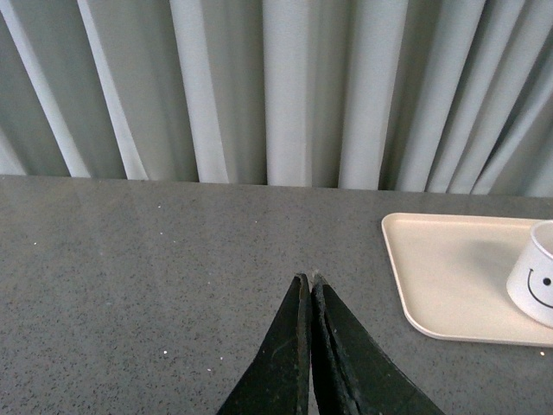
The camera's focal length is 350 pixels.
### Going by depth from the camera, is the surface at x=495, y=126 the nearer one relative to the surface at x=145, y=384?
No

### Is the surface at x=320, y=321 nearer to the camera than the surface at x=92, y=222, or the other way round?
The surface at x=320, y=321

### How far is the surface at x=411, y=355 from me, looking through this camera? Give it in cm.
34.2 cm

